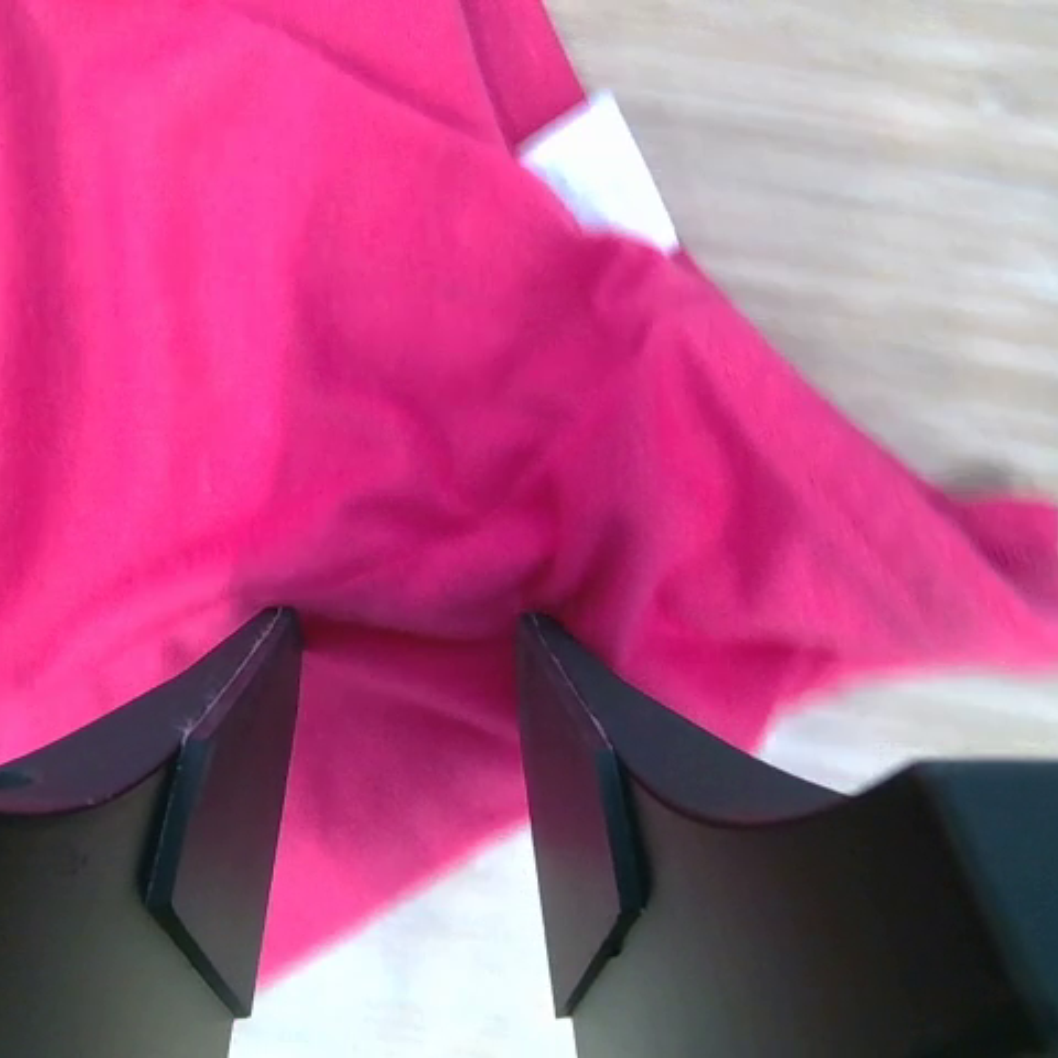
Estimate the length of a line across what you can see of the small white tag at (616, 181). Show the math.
Physical size ≈ 1.5 cm
Endpoints: (567, 206), (646, 167)
Size in the image = √((646 − 567)² + (206 − 167)²) = 88 px
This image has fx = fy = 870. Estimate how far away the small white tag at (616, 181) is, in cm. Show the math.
Depth = focal length × physical size ÷ size in the image = 870 × 1.5 ÷ 88 = 14.8 cm
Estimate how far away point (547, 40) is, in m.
0.146
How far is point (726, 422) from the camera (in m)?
0.137
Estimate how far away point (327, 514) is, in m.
0.150
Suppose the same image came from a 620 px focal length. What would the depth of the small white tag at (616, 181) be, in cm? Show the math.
Depth = focal length × physical size ÷ size in the image = 620 × 1.5 ÷ 88 = 10.6 cm
